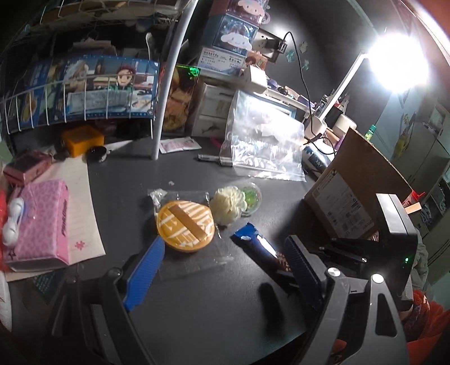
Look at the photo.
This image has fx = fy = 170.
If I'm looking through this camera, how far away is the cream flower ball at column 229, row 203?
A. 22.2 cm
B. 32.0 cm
A
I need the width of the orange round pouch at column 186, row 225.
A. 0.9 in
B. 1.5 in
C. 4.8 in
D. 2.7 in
D
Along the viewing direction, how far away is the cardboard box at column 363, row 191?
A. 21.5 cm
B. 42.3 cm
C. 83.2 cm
A
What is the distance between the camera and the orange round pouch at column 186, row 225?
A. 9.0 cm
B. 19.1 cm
B
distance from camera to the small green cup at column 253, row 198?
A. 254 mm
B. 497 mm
A
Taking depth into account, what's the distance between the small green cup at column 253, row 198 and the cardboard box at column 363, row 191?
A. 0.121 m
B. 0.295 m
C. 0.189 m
C
